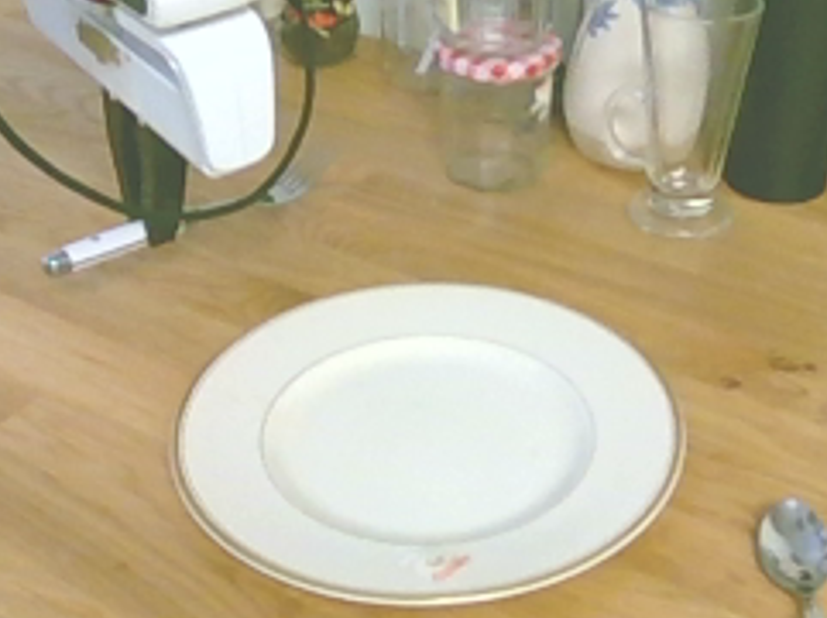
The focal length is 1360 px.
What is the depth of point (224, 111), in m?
0.629
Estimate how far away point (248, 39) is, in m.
0.624
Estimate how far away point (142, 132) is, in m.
0.710
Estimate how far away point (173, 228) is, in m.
0.769
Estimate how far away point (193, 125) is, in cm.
64.1
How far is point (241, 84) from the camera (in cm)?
62.8
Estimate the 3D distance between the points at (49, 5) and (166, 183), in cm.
11.0
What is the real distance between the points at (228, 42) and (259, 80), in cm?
2.3
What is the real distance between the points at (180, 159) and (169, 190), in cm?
2.1
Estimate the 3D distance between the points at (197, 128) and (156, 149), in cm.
8.9
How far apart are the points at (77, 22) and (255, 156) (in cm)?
13.4
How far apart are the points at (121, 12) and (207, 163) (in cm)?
7.8
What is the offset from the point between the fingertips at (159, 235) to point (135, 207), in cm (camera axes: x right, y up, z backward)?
-1.0, 1.3, 1.8
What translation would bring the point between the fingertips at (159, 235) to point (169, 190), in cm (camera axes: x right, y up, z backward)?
1.3, 2.0, 3.4
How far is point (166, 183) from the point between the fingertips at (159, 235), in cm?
4.8
